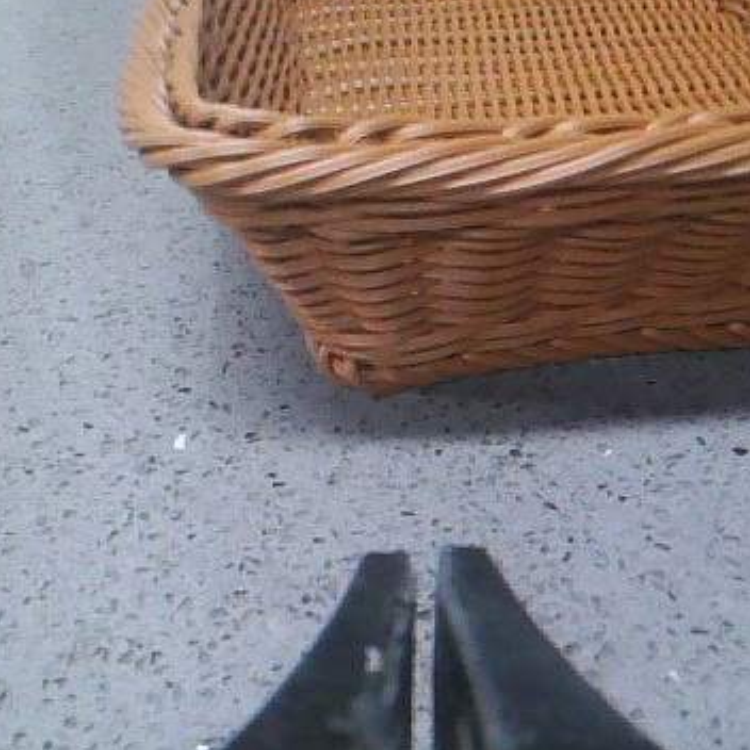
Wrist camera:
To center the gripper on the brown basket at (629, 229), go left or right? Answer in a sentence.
For the brown basket at (629, 229), it's right.
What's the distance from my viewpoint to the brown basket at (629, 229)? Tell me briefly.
Depth: 18.5 centimeters.
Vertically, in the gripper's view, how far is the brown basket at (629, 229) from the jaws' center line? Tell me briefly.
Looks like 3.1 centimeters up.
